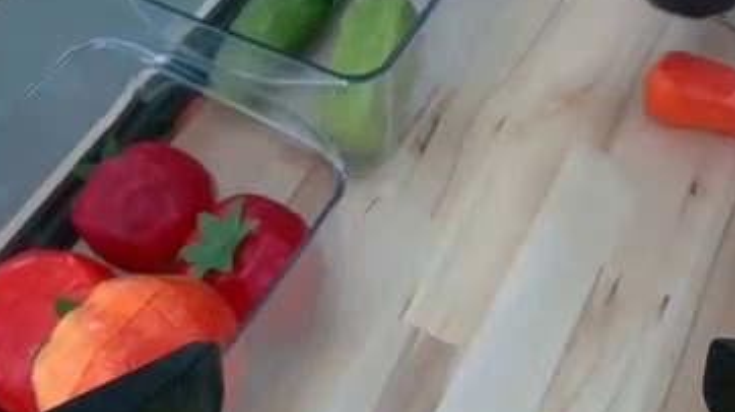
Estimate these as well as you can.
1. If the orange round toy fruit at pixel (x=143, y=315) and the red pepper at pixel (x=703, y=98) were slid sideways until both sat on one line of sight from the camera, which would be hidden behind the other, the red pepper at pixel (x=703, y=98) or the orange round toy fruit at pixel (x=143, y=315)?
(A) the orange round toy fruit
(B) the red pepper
B
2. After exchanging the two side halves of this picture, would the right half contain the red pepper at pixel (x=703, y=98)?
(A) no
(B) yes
A
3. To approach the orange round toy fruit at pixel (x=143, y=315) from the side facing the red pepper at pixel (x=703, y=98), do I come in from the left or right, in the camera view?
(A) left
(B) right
B
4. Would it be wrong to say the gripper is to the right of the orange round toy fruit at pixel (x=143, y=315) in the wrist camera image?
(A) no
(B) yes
A
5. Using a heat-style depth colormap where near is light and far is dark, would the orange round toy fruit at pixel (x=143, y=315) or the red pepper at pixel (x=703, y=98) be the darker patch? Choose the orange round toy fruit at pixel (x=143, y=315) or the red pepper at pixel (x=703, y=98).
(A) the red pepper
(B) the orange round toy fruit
A
